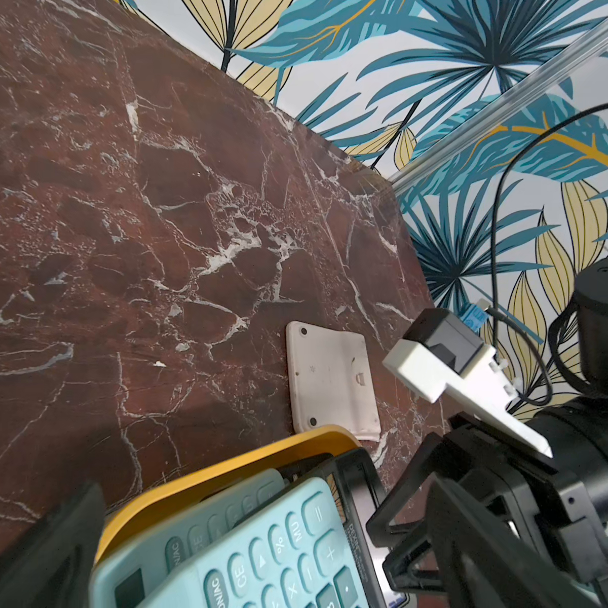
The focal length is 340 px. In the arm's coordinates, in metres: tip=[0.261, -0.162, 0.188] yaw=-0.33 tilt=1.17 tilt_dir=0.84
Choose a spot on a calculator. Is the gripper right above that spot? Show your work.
Calculator: pixel (131, 573)
Going straight down, the gripper lands at: (71, 511)
Offset right in the image ~ 0.016 m
Offset up in the image ~ -0.025 m
Image right, in the arm's axes = (cos(yaw), sin(yaw)) = (cos(-0.33), sin(-0.33)) = (0.946, -0.324)
Image up, in the arm's axes = (-sin(yaw), cos(yaw)) = (0.324, 0.946)
Move = offset right * image right + offset up * image up = 0.016 * (0.946, -0.324) + (-0.025) * (0.324, 0.946) = (0.007, -0.029) m
Target = tip + move = (0.261, -0.162) + (0.007, -0.029) = (0.268, -0.191) m
Distance to move = sqrt(0.007**2 + (-0.029)**2) = 0.030 m
Lined up (within 0.02 m)? 0.030 >= 0.02, so no
